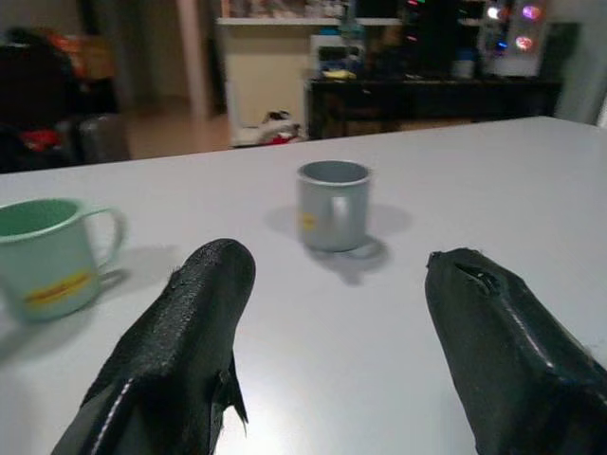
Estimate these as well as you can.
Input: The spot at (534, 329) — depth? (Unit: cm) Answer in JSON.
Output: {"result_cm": 6.4}
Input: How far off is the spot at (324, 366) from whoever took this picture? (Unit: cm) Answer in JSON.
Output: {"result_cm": 26.8}
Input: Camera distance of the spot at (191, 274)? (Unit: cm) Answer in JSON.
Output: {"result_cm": 7.6}
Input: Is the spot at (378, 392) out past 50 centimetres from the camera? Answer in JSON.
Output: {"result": false}
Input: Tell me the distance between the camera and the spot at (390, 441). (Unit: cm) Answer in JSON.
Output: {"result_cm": 21.9}
